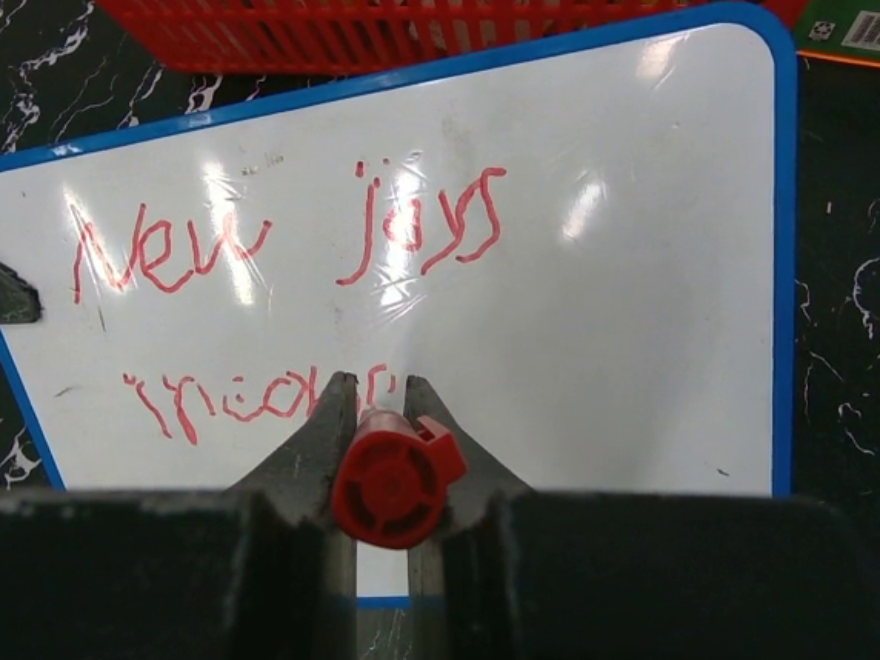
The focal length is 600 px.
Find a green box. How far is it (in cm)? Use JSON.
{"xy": [837, 25], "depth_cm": 29.9}
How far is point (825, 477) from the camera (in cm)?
25.4
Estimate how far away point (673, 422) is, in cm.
20.8
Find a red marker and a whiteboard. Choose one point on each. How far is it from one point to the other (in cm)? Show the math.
Red marker: pixel (396, 471), depth ~ 7.7 cm
Whiteboard: pixel (543, 228), depth ~ 19.7 cm
Gap in the image plane ~ 6.9 cm
Depth gap = 19.7 - 7.7 = 12.0 cm
Distance = sqrt(gap in the image plane**2 + depth gap**2) = sqrt(6.9**2 + 12.0**2) = 13.8 cm
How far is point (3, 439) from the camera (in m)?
0.366
